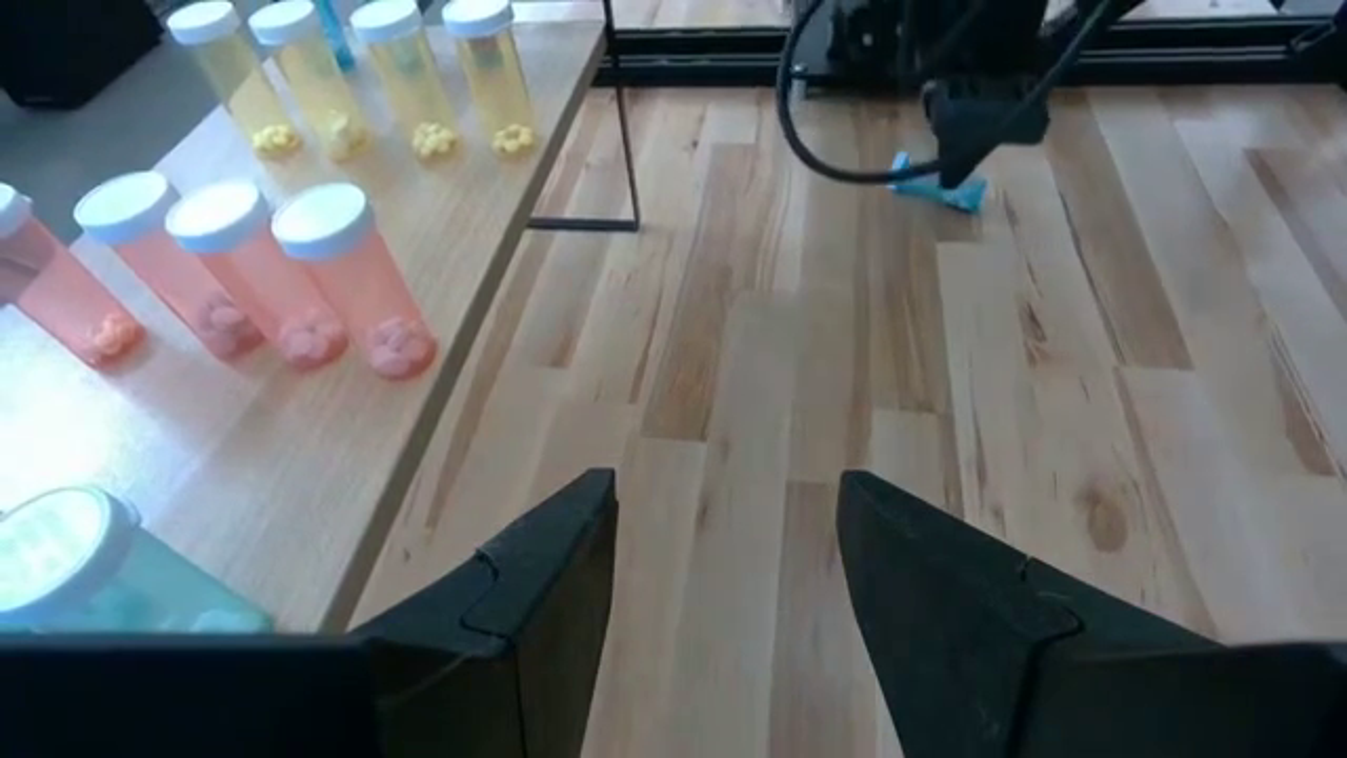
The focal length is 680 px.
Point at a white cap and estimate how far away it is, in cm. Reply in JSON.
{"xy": [325, 220], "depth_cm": 18.5}
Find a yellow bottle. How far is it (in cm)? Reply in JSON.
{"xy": [306, 49], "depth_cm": 28.1}
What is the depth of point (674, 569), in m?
0.33
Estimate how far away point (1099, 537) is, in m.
0.32
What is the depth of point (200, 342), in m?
0.24
